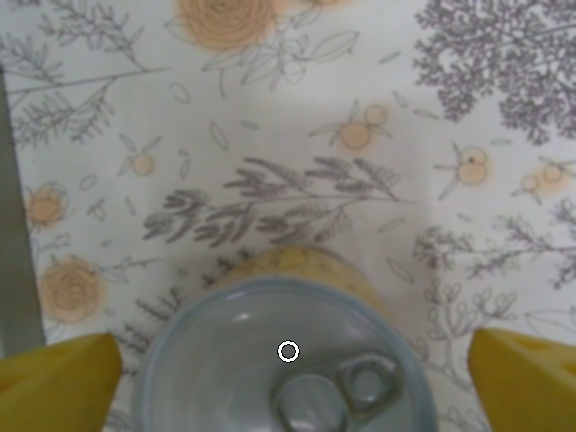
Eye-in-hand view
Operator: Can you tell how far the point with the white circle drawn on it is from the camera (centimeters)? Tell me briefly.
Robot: Looks like 8.4 centimeters.
